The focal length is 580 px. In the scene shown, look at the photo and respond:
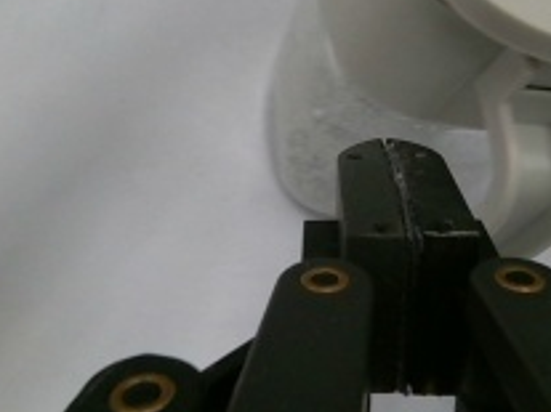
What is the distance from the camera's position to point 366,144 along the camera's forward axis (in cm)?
13.0

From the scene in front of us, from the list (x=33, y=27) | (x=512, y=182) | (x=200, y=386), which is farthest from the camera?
(x=33, y=27)

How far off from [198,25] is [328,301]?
173mm

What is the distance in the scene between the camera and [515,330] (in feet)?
0.21

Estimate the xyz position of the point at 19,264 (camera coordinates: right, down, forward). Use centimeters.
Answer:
(-7.2, 1.6, 17.2)

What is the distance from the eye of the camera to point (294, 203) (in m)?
0.20

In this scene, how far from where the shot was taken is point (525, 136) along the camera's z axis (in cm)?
11.5

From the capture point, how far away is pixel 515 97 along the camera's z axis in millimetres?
108

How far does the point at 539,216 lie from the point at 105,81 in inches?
5.83

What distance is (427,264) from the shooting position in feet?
0.27

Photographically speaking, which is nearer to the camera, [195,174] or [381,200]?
[381,200]

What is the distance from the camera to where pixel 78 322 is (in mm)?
170

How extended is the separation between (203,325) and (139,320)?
0.02 m

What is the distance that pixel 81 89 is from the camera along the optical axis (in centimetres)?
19.9

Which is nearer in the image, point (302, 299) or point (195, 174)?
point (302, 299)

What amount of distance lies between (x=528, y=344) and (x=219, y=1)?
0.649 feet

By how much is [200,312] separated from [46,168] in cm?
6.6

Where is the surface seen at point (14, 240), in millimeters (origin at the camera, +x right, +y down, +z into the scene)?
(-75, 10, 175)

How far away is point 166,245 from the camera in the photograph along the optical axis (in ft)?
0.60

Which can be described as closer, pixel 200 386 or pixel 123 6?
pixel 200 386

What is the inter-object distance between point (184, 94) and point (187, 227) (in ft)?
0.17

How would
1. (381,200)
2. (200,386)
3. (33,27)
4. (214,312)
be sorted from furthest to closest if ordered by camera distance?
(33,27) → (214,312) → (381,200) → (200,386)

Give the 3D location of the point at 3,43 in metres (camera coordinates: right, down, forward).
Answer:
(-0.090, -0.055, 0.199)
